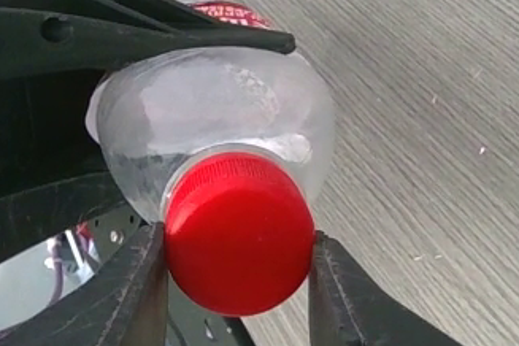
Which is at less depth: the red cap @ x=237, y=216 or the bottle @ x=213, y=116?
the red cap
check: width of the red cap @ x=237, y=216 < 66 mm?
yes
